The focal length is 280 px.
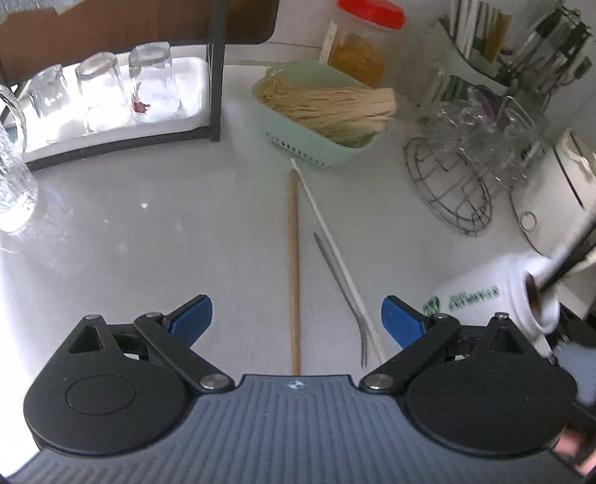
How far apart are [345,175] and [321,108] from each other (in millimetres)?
85

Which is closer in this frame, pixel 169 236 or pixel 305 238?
pixel 169 236

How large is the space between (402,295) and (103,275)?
28.9 centimetres

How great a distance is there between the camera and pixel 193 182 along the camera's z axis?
26.6cm

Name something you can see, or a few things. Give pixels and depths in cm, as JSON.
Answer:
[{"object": "white counter", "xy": [167, 231], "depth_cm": 23.8}, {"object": "wooden chopstick", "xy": [294, 268], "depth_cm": 25.2}]

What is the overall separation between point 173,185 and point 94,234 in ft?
0.311

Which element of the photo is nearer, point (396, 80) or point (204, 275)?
point (204, 275)

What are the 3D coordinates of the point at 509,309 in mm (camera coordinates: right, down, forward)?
(158, 56, 160)

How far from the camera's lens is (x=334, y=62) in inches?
12.56

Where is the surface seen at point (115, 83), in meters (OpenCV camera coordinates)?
(-0.209, -0.173, 0.235)

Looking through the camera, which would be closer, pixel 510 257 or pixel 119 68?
pixel 510 257

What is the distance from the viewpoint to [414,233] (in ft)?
1.006

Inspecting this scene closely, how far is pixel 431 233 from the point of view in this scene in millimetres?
314

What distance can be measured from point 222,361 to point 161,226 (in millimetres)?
132

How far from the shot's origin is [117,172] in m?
0.249

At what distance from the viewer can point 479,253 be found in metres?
0.324

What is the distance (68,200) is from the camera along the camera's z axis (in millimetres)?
220

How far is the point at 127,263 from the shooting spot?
0.215 metres
